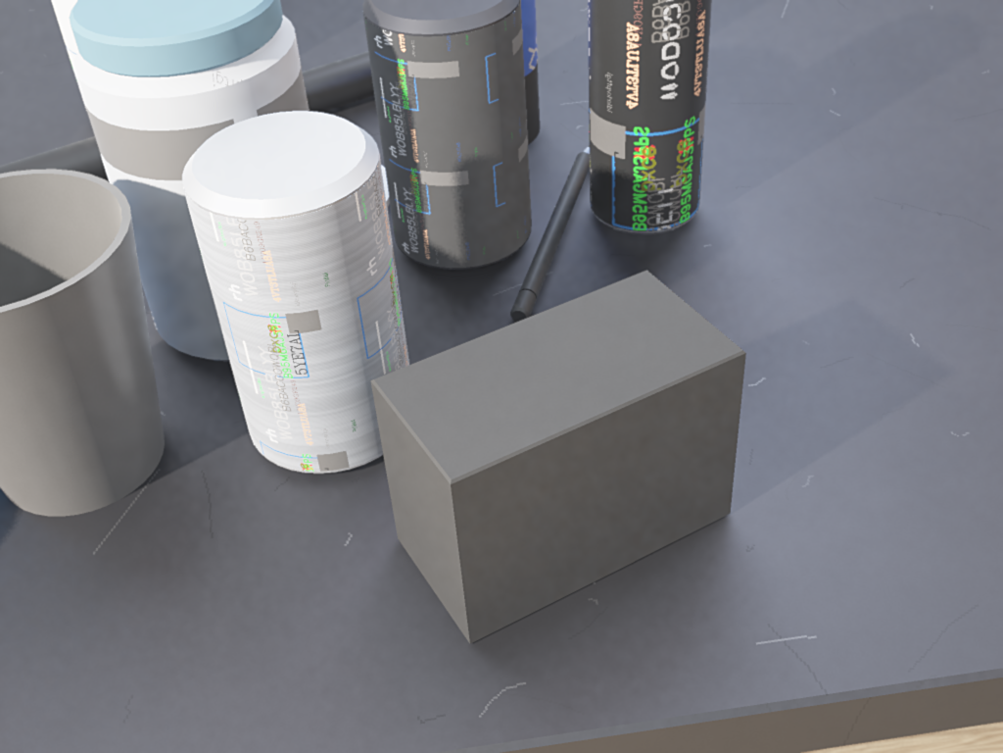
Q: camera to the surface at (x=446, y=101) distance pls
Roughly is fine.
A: 49 centimeters.
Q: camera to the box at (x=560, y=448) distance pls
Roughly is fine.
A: 35 centimeters.
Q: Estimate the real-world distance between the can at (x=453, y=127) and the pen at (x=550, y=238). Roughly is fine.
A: 8 centimeters.
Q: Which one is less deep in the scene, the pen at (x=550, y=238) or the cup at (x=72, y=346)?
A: The cup.
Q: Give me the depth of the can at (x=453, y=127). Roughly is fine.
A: 49 centimeters.
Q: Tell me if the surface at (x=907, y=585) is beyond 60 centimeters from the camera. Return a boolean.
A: False
